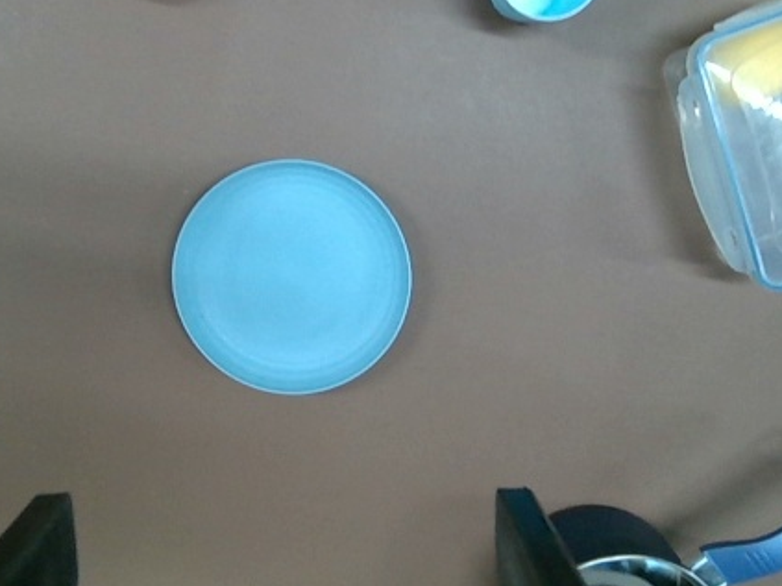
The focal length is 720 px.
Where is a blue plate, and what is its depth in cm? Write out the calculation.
Position in the image: (289, 278)
Opposite edges: (172, 277), (413, 277)
Apparent size = 413 − 172 = 241 px
Real size ≈ 20.4 cm
Depth = focal length × real size / apparent size = 720 × 20.4 / 241 = 60.9 cm
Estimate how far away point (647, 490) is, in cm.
64.7
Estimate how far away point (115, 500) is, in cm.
66.0
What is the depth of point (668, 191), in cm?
60.8
